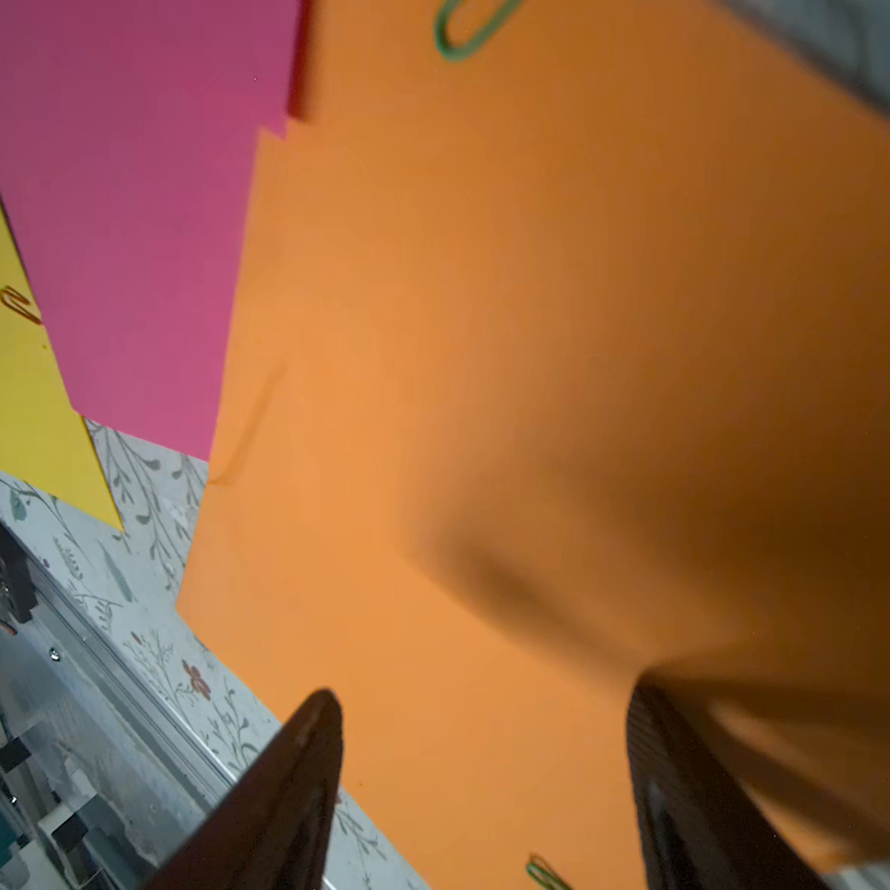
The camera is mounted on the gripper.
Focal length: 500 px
does the green paperclip at (456, 53) fall within 9 inches of gripper tips
Write 1 for yes and 0 for no.

1

